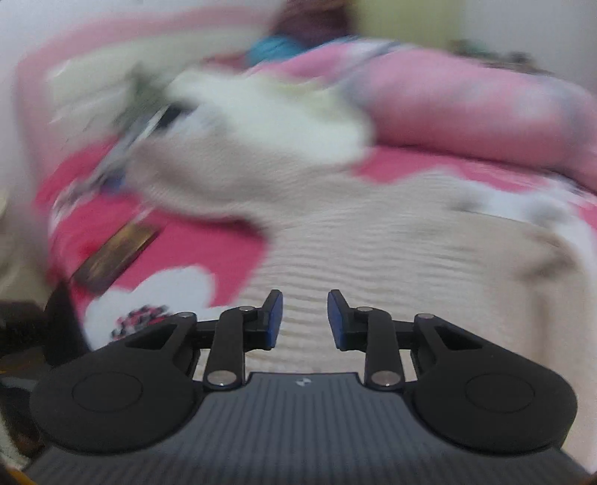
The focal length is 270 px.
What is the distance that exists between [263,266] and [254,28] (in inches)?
64.15

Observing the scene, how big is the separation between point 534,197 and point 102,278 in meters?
0.748

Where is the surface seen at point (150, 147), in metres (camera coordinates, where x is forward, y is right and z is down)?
(0.447, -0.284, -0.168)

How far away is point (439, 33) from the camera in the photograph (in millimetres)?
1567

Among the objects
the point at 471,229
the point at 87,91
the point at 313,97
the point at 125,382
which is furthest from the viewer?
the point at 87,91

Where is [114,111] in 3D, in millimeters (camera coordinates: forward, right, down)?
(882, -783, -524)

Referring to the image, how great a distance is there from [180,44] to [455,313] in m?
1.515

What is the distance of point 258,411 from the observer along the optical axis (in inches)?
1.86

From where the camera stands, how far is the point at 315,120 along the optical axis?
62.1 centimetres

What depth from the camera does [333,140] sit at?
58.3 cm

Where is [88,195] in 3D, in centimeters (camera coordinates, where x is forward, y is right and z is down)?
(54.2, -53.3, -10.4)

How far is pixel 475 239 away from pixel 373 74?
1.604 ft

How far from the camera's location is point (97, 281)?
1.037 ft

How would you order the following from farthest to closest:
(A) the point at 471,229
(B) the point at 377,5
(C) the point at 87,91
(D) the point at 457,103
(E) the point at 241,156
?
(B) the point at 377,5
(C) the point at 87,91
(D) the point at 457,103
(E) the point at 241,156
(A) the point at 471,229

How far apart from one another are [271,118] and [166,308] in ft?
1.374

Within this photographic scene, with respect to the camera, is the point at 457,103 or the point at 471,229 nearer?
the point at 471,229

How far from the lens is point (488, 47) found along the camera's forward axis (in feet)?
5.342

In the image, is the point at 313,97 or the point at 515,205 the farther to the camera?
the point at 313,97

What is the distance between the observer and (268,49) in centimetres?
80.3

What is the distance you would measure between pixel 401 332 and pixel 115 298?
35.7 centimetres

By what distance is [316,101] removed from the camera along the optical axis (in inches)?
24.97

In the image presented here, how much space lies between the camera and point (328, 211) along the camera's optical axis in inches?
17.24

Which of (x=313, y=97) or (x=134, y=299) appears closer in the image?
(x=134, y=299)
